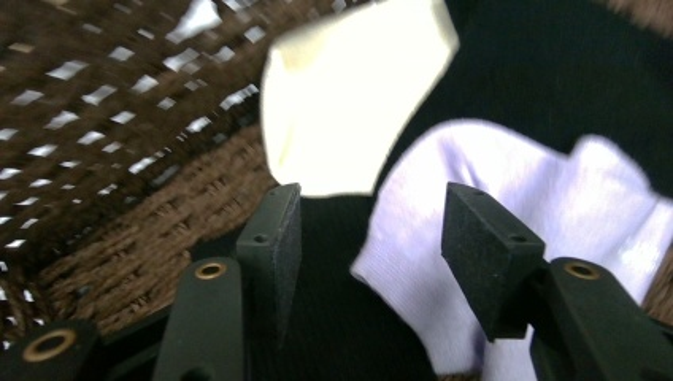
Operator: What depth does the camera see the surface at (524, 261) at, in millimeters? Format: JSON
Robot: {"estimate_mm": 66}
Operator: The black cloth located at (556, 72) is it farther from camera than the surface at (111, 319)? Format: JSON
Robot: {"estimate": false}
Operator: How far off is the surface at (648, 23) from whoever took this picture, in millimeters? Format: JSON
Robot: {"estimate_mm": 150}
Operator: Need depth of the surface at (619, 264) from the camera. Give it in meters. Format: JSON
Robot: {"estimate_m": 0.104}
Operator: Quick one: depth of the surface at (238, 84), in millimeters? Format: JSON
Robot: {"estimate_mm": 144}
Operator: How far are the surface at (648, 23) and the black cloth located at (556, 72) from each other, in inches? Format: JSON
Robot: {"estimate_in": 3.4}
